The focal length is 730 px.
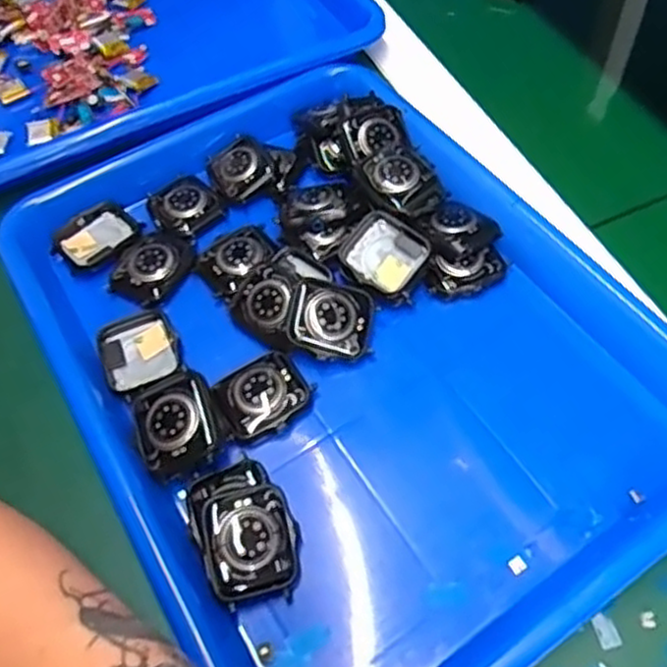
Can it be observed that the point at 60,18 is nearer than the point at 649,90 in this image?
Yes

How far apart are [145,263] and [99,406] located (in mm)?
84

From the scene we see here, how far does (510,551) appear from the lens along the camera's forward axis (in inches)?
12.55

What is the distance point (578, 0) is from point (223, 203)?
0.66 meters

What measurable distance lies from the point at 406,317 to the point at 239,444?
107mm

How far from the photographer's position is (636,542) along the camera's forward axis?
29.5 cm

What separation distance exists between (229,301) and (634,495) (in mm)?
214

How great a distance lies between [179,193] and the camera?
1.392ft

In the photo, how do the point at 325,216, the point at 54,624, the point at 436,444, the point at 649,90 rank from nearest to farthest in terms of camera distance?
1. the point at 54,624
2. the point at 436,444
3. the point at 325,216
4. the point at 649,90

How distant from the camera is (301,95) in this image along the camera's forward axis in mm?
453

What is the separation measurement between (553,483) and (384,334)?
0.348ft

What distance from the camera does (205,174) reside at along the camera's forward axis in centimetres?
43.8

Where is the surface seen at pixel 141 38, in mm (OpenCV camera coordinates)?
(-144, -221, 521)

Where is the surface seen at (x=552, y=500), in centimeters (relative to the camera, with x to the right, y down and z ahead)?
(9.6, 7.2, 33.0)

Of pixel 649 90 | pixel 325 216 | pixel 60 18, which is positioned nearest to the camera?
pixel 325 216

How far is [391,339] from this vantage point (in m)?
0.38

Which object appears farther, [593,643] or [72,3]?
[72,3]

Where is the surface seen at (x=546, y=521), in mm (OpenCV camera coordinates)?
(92, 79, 325)

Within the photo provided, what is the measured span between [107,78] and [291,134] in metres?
0.14

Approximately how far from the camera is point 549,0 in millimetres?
854

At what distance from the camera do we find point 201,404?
0.34m

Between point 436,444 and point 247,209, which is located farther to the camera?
point 247,209

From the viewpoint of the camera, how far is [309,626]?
0.31 meters
